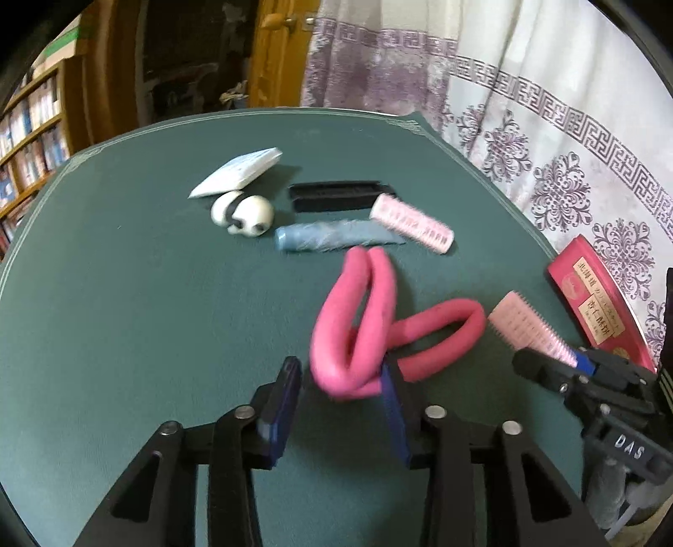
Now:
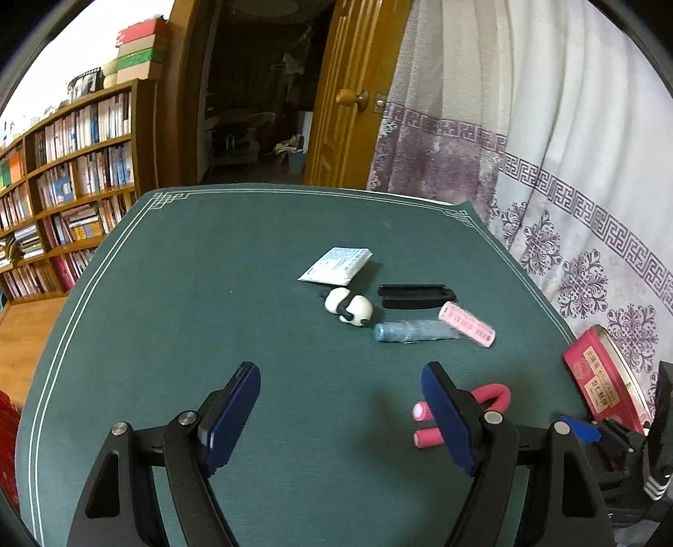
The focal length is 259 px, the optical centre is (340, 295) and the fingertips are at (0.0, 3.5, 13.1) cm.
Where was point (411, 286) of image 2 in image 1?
[333, 183]
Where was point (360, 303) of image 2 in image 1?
[254, 205]
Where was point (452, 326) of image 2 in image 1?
[390, 226]
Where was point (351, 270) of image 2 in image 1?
[248, 170]
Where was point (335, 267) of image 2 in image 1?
[229, 171]
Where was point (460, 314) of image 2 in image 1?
[399, 209]
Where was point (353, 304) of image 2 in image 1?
[243, 207]
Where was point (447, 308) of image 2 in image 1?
[380, 201]
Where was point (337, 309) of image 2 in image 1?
[225, 219]
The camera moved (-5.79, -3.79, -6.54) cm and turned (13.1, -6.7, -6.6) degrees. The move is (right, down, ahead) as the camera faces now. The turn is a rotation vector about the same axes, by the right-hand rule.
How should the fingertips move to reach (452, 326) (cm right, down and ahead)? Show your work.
Match in image 1: (390, 226)
Lens distortion: too large to triangulate
Depth ≈ 27.2 cm
Right of the camera ≈ 12.7 cm
Down from the camera ≈ 3.5 cm
Offset = (right, down, depth) - fingertips = (12.7, 3.5, 27.2) - (0.0, 3.5, 13.1) = (12.7, 0.0, 14.1) cm
Between the fingers? no
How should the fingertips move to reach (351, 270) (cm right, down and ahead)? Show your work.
Match in image 1: (248, 170)
Lens distortion: too large to triangulate
Depth ≈ 28.6 cm
Right of the camera = (x - centre x) · depth / focal length = (351 - 340) · 28.6 / 259 = 1.2 cm
Down from the camera = (y - centre y) · depth / focal length = (270 - 295) · 28.6 / 259 = -2.8 cm
Offset = (right, down, depth) - fingertips = (1.2, -2.8, 28.6) - (0.0, 3.5, 13.1) = (1.2, -6.3, 15.5) cm
Between the fingers? no
